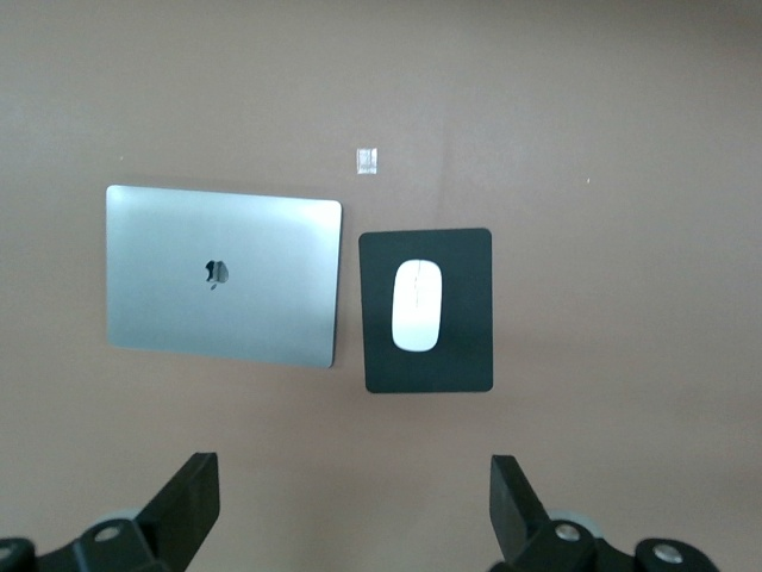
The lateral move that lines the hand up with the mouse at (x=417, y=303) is 5.0 cm right.
